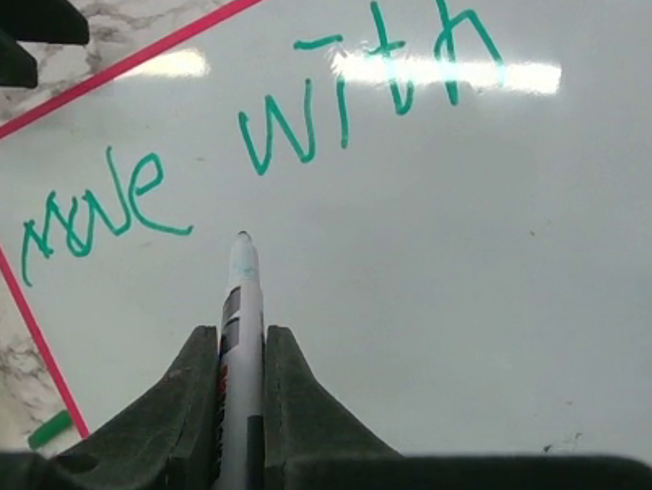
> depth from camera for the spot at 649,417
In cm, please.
approx. 30.1 cm
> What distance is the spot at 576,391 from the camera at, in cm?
approx. 30.4 cm
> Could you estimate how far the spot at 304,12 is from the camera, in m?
approx. 0.287 m
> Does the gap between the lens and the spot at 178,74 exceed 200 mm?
yes
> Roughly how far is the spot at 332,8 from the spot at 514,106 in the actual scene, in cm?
approx. 9.0 cm
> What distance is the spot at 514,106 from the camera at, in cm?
approx. 28.1 cm
